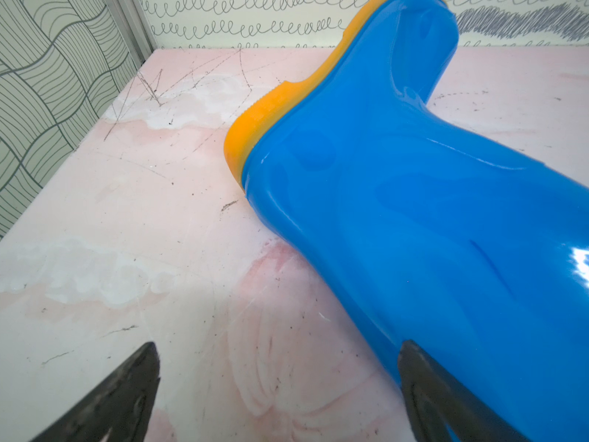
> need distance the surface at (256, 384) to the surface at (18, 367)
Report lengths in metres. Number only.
0.144
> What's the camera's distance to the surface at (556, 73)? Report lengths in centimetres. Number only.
27.9
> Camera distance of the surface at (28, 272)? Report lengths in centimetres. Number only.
17.1
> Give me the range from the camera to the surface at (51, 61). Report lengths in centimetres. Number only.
25.4
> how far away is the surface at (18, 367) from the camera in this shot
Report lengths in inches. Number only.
5.5
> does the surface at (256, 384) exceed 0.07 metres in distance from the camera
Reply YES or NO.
YES
